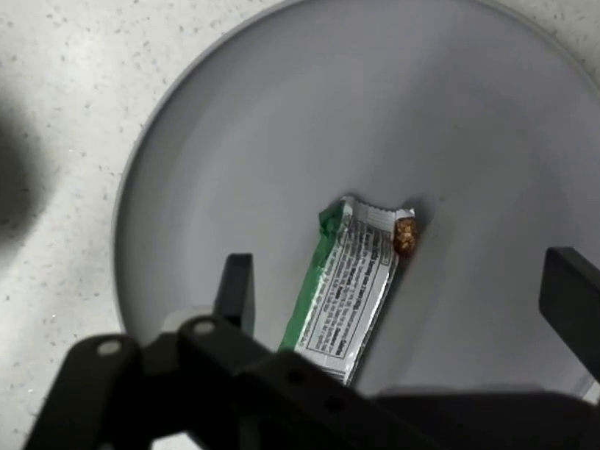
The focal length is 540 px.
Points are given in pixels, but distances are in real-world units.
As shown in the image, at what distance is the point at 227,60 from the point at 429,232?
0.132 metres

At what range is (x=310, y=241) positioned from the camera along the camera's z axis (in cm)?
27.4

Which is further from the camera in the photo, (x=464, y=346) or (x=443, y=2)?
(x=464, y=346)

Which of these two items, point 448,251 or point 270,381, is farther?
point 448,251

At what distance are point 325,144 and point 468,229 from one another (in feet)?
0.288

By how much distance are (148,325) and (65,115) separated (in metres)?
0.109

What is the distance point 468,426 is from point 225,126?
197 mm

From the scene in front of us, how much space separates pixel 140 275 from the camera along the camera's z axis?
26.2 cm

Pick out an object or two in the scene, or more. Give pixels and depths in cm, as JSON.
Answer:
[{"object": "plate", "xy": [381, 85], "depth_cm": 26.0}]

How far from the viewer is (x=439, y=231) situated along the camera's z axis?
279mm

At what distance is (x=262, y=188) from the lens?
0.872 ft

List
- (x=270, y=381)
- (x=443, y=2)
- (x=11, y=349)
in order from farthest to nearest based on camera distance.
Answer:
(x=11, y=349)
(x=443, y=2)
(x=270, y=381)

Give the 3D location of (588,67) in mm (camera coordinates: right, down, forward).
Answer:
(146, -80, 271)

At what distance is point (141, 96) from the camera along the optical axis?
0.831ft

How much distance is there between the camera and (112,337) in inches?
4.32

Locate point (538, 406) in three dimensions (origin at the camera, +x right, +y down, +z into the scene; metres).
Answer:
(0.040, 0.031, 0.092)

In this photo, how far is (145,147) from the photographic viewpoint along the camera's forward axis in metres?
0.246

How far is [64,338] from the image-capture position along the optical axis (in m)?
0.275
